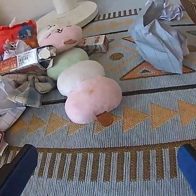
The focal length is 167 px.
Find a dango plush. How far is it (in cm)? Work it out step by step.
Position in the image: (81, 73)
Endpoints: (57, 87), (100, 64)
Apparent span = sqrt((100 - 57)^2 + (87 - 64)^2) = 49 px
Physical span ≈ 5.2 cm
Distance from the camera = focal length * physical span / apparent span = 167 * 5.2 / 49 = 17.7 cm
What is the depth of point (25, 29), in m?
0.23
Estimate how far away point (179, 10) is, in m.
0.23
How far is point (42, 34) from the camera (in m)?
0.20
